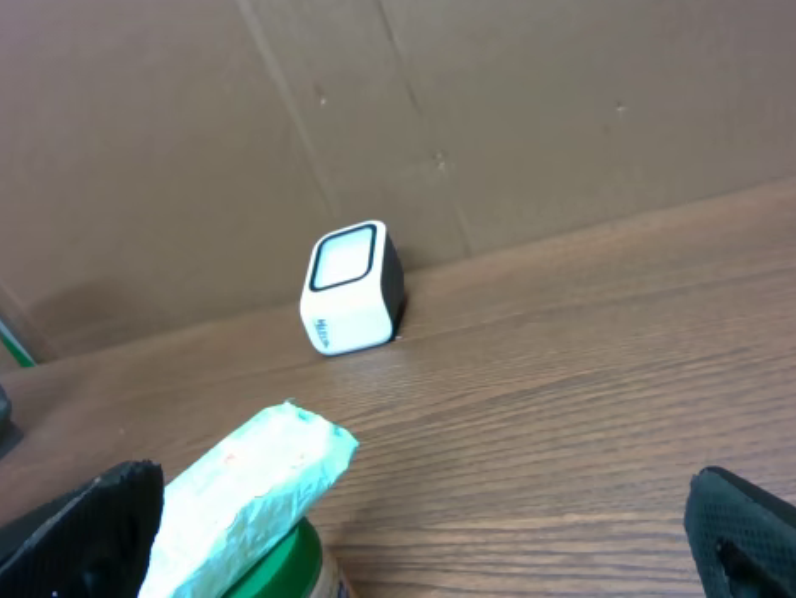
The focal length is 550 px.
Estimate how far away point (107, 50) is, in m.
0.629
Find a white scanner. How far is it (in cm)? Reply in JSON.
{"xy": [350, 286], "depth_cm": 53.0}
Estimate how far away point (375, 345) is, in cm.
54.4
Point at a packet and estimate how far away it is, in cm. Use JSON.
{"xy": [253, 488], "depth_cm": 23.1}
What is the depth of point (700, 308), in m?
0.409
